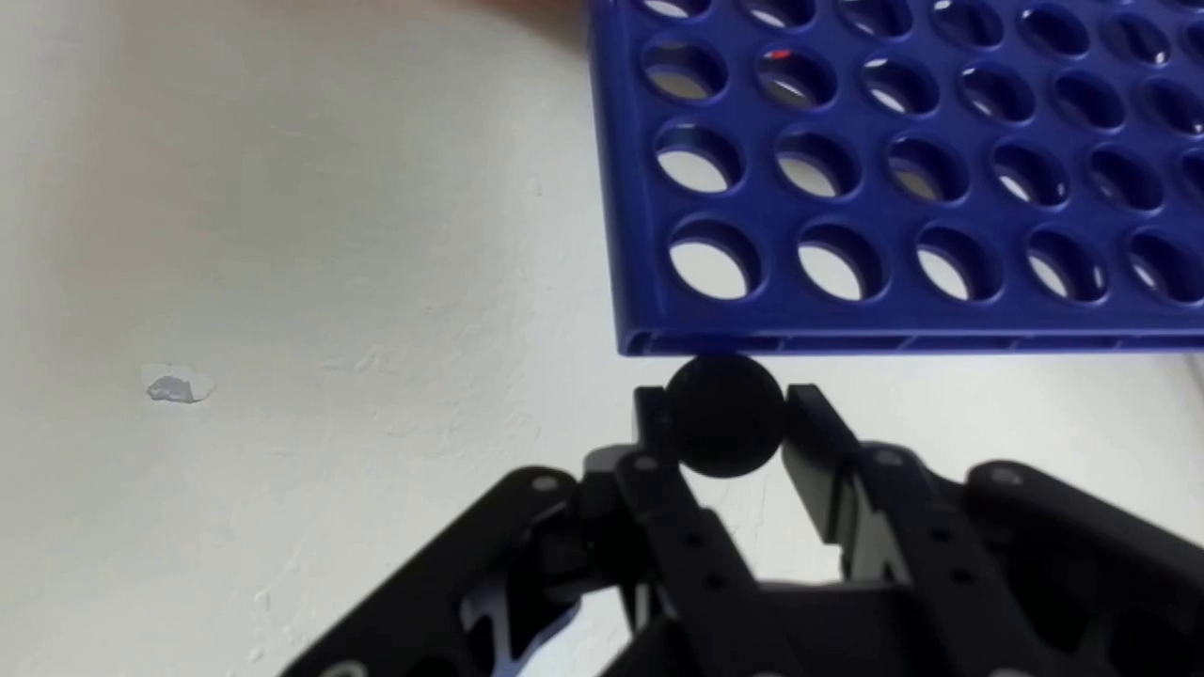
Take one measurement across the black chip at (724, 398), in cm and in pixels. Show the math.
Real size: about 2.9 cm
Endpoints: (721, 355), (731, 477)
Size in pixels = sqrt((731 - 721)^2 + (477 - 355)^2) = 122 px
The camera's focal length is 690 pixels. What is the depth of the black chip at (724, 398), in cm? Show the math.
Distance = focal length * real size / size in pixels = 690 * 2.9 / 122 = 16.4 cm
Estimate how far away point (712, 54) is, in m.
0.20
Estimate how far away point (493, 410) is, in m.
0.30
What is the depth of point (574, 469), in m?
0.31
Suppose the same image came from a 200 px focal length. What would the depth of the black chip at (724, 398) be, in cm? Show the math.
Distance = focal length * real size / size in pixels = 200 * 2.9 / 122 = 4.8 cm
